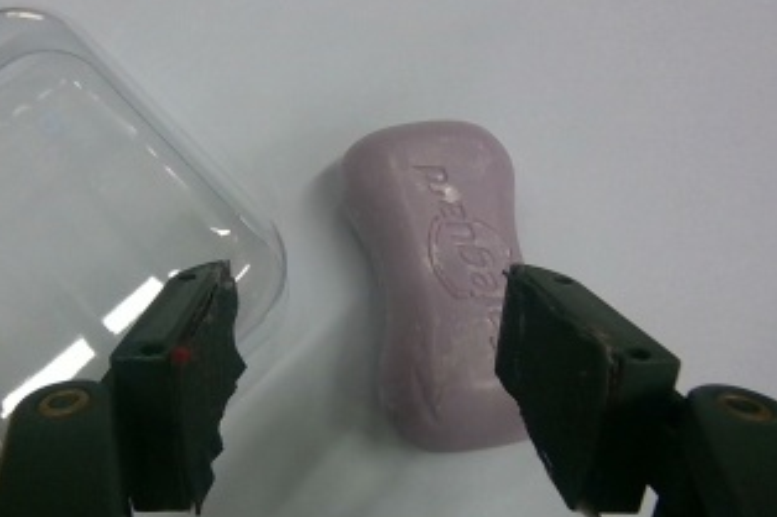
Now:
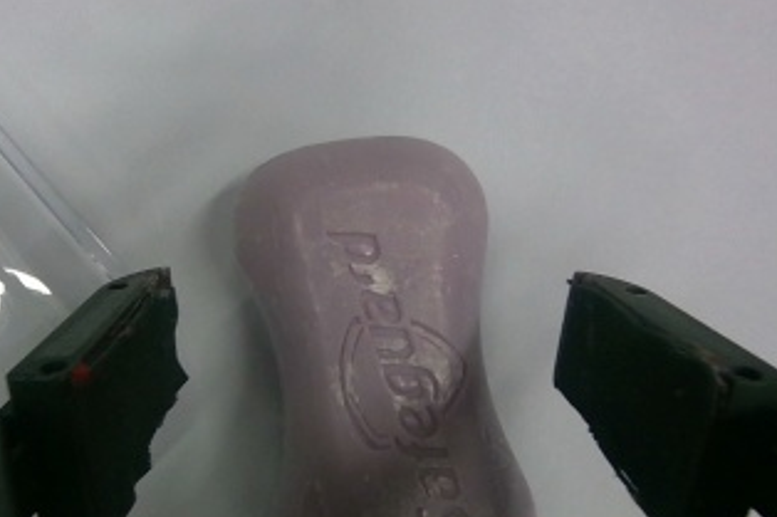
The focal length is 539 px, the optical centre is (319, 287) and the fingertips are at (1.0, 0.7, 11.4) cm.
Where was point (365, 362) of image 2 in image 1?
[445, 243]
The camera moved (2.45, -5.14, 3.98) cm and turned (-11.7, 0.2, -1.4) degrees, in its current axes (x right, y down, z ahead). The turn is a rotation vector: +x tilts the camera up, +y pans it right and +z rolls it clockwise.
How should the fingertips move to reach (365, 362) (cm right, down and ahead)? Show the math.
In image 1: (445, 243)
Lens distortion: small
Without the rotation = (445, 243) rotated by (11.7, -0.2, 1.4) degrees = (450, 132)
Parallax in y = 132 - 362 = -230 px
Pixels from centre = 132 - 287 = -155 px
Depth = (focal length * move down - pixels from centre * move ahead) / parallax = (539 * (-5.14) - (-155) * 3.98) / (-230) = (-2770.46 - (-616.9)) / (-230) = -2153.56 / (-230) = 9.4 cm
Right of the camera = (x - centre x) * depth / focal length = (365 - 319) * 9.4 / 539 = 0.8 cm
Down from the camera = (y - centre y) * depth / focal length = (362 - 287) * 9.4 / 539 = 1.3 cm
Offset = (right, down, depth) - fingertips = (0.8, 1.3, 9.4) - (1.0, 0.7, 11.4) = (-0.2, 0.6, -2.0) cm
Would closing now pinch that exact spot? yes
